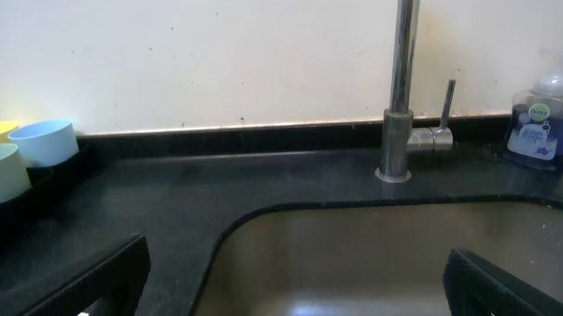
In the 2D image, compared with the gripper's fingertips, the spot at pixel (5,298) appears lower.
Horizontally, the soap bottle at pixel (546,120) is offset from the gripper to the right.
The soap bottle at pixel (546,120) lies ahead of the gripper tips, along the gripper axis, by 27 centimetres.
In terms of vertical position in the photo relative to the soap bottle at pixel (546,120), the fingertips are further down.
